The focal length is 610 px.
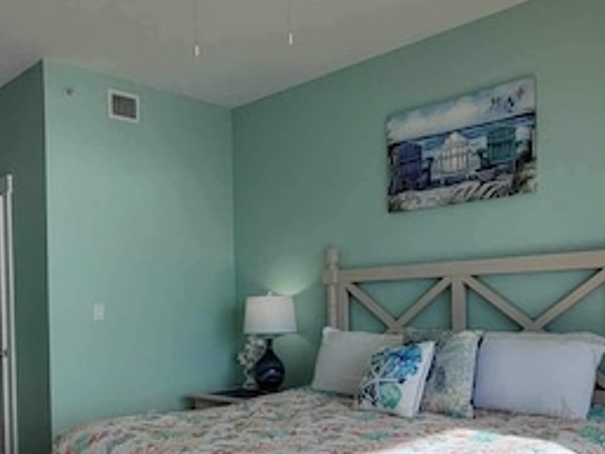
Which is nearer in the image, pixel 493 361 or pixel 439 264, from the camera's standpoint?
pixel 493 361

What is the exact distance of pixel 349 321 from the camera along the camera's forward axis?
4.06 metres

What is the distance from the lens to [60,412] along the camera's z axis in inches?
141

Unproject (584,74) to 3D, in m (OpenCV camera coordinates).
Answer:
(1.36, -0.71, 3.28)

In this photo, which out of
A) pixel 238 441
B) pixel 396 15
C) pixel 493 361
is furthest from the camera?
pixel 396 15

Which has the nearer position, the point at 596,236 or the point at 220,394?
the point at 596,236

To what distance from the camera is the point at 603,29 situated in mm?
3254

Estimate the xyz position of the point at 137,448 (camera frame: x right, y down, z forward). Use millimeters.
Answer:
(-644, 863, 2220)

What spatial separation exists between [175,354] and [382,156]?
78.7 inches

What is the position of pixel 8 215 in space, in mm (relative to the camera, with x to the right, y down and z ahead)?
(-2056, -62, 4122)

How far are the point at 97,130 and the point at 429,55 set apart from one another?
2.13 m

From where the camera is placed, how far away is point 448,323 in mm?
3600

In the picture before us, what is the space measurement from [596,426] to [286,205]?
8.47 feet

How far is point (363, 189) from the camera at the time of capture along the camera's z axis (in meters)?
4.11

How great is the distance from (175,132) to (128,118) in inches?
16.3

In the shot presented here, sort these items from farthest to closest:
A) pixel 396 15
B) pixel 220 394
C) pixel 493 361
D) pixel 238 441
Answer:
pixel 220 394
pixel 396 15
pixel 493 361
pixel 238 441

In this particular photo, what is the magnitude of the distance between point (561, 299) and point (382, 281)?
3.47 feet

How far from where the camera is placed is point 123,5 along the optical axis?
325 cm

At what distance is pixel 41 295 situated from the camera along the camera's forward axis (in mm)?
3738

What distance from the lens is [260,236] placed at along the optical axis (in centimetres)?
469

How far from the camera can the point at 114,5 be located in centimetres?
324

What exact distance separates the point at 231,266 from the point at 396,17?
7.21ft

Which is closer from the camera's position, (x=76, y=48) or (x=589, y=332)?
(x=589, y=332)
